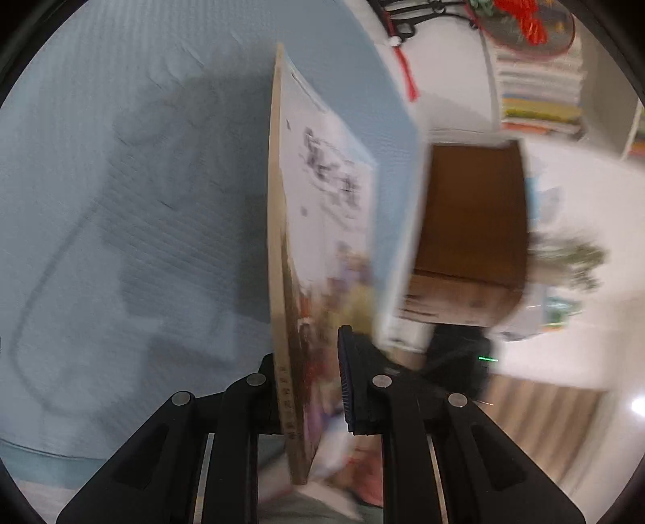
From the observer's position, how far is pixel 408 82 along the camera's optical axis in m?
0.353

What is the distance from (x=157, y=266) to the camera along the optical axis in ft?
0.466

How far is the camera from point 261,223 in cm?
20.9

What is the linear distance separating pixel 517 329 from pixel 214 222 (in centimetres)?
120.5

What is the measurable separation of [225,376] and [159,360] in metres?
0.065

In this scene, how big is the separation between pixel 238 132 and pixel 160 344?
17.5 centimetres

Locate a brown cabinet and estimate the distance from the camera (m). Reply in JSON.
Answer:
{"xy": [472, 210], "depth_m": 0.481}

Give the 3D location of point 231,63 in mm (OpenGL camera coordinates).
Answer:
(-75, 176, -149)

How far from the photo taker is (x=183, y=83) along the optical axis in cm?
12.4

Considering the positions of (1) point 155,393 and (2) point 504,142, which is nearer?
(1) point 155,393

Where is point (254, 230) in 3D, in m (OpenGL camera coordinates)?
(-0.055, 0.032, -0.204)

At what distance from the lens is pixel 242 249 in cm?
19.7

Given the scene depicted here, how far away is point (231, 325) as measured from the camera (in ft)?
0.641

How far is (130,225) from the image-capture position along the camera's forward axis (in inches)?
4.83

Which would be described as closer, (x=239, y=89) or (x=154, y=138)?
(x=154, y=138)

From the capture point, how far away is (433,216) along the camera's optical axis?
1.800ft

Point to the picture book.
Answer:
[323, 226]

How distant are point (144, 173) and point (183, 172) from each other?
3.0cm
